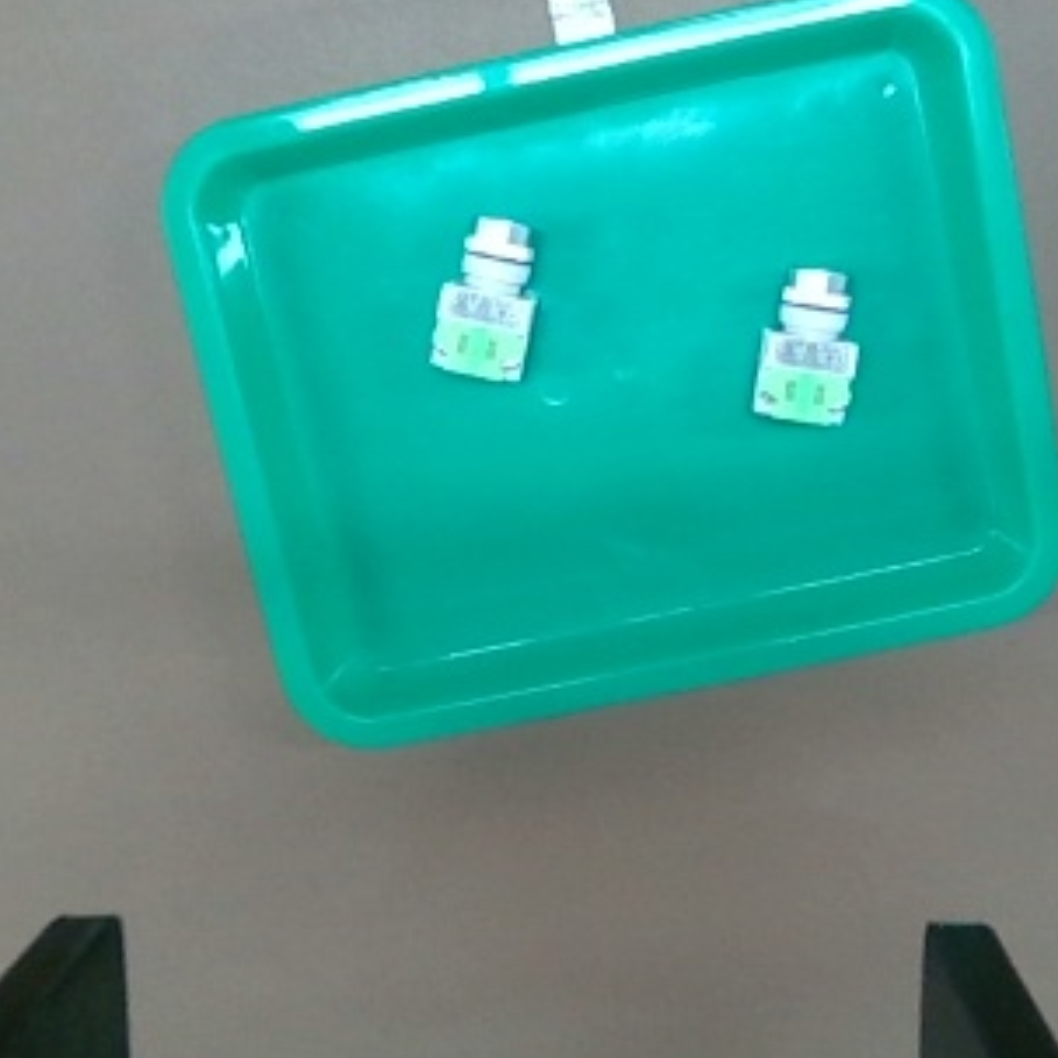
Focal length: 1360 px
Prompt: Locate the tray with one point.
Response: x=640, y=532

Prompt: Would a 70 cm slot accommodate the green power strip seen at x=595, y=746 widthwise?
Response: No green power strip visible

